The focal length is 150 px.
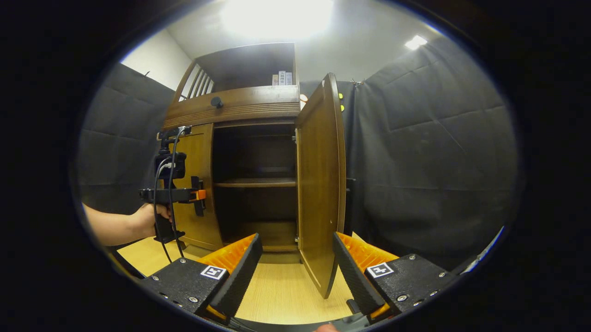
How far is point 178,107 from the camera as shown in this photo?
405 millimetres

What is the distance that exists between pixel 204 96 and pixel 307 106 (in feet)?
1.40

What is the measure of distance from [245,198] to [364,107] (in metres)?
1.09

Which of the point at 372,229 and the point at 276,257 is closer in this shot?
the point at 276,257

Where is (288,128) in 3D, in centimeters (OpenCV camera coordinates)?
(-3.2, -17.3, 53.6)

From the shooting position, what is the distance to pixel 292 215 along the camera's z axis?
2.647 feet

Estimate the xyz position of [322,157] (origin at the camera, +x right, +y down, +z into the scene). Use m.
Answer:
(0.043, -0.024, 0.251)

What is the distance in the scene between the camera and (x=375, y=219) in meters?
0.74

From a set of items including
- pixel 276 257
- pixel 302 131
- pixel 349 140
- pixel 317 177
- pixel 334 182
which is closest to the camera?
pixel 334 182

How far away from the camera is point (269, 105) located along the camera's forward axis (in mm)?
438

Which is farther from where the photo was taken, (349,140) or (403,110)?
(349,140)

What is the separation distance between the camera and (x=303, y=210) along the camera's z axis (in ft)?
1.41

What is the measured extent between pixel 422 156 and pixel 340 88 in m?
1.02

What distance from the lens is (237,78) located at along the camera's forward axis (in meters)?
0.72

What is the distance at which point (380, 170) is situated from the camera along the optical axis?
764 millimetres

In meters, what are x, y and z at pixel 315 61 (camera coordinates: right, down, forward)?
(0.196, -1.312, 1.175)

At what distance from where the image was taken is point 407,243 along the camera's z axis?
1.601 feet

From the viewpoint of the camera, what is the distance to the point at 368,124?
900mm

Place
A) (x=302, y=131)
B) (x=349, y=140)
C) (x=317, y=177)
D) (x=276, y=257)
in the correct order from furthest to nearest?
(x=349, y=140) > (x=276, y=257) > (x=302, y=131) > (x=317, y=177)

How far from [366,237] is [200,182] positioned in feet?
3.21

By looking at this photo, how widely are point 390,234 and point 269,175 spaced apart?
756 mm

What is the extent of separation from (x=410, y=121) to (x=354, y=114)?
59.6 cm
